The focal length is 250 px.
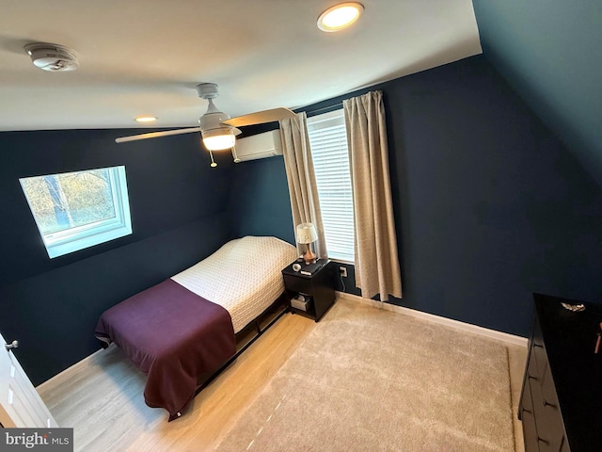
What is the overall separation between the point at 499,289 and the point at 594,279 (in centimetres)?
54

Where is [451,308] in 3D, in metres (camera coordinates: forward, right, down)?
(2.39, 1.42, 0.78)

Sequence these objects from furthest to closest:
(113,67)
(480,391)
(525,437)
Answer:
(480,391)
(525,437)
(113,67)

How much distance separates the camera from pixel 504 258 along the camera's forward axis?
2027 millimetres

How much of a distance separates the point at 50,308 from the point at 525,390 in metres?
3.86

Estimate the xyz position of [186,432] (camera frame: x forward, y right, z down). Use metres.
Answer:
(1.84, -0.83, 1.49)

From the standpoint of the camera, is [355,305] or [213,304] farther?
[355,305]

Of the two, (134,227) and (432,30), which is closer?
(432,30)

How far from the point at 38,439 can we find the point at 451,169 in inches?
127

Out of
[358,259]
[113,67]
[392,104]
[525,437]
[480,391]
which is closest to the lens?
[113,67]

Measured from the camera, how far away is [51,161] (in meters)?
2.06

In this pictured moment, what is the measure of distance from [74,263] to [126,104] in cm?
191

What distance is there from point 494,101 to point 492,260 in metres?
1.21

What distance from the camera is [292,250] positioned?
3.18m

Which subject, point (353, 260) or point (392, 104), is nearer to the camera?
point (392, 104)

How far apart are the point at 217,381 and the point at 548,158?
3.04m

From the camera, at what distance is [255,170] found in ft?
11.0

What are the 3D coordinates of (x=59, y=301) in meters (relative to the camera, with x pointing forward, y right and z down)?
(2.48, -2.36, 0.74)

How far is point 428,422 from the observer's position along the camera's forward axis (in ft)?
5.47

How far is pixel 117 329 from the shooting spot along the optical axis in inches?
90.6

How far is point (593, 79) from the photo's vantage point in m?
0.69

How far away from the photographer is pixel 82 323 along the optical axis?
8.62 feet

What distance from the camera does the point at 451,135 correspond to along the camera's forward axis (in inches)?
79.0
